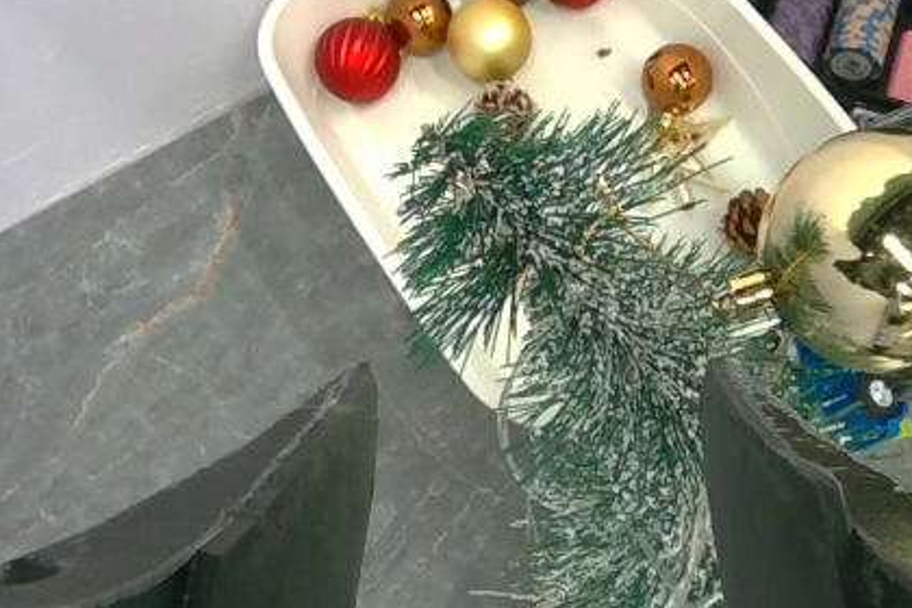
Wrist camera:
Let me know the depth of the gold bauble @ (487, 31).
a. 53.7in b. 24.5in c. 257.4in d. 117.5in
b
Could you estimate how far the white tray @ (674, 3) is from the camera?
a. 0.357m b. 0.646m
b
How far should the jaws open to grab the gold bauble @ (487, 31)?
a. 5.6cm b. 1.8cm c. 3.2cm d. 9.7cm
a
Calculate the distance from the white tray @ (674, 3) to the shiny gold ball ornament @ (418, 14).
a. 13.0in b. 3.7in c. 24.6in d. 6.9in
d
